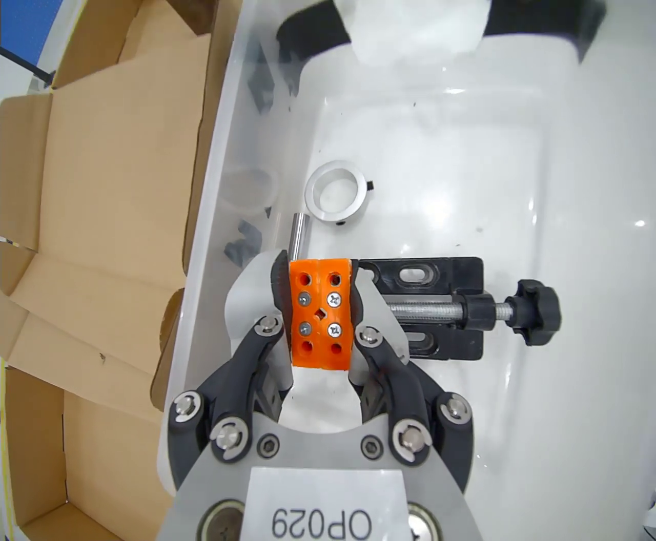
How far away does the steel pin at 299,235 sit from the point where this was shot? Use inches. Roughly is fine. I'd estimate 8 in.
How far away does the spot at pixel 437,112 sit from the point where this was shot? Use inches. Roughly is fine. I'd estimate 7 in.
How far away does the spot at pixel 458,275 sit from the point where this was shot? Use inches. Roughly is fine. I'd estimate 5 in.
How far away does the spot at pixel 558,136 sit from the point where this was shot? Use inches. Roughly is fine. I'd estimate 6 in.
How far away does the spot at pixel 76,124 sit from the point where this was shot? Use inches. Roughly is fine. I'd estimate 10 in.
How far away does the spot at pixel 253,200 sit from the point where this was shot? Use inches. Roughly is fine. I'd estimate 6 in.
